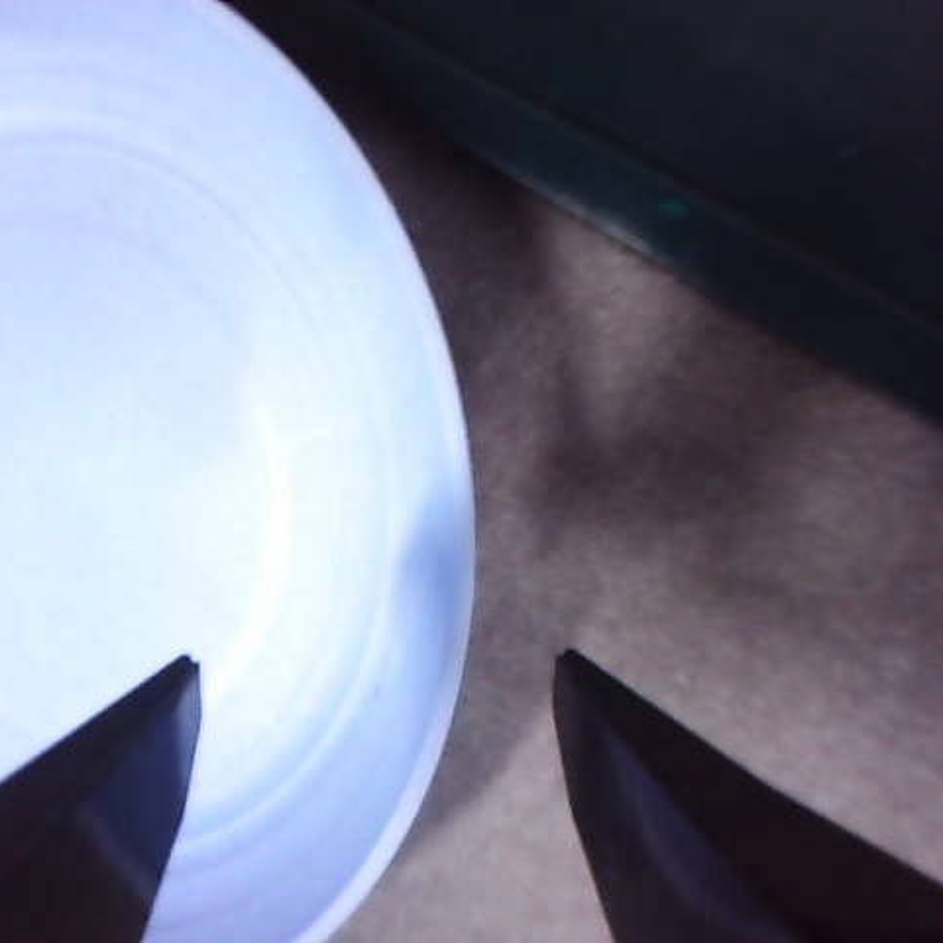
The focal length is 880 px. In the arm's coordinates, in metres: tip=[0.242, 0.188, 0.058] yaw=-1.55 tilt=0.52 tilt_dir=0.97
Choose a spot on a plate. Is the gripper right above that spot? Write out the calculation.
Plate: at (99, 401)
Spot straight below the gripper: (425, 651)
Gap right in the image: about -0.073 m
Gap up in the image: about 0.039 m
Image right, in the arm's axes = (cos(yaw), sin(yaw)) = (cos(-1.55), sin(-1.55)) = (0.021, -1.000)
Image up, in the arm's axes = (-sin(yaw), cos(yaw)) = (1.000, 0.021)
Move = gap right * image right + gap up * image up = -0.073 * (0.021, -1.000) + 0.039 * (1.000, 0.021) = (0.037, 0.074) m
Goal = tip + move = (0.242, 0.188) + (0.037, 0.074) = (0.279, 0.262) m
Distance to move = sqrt(0.037^2 + 0.074^2) = 0.083 m
Lined up (within 0.02 m)? 0.083 >= 0.02, so no
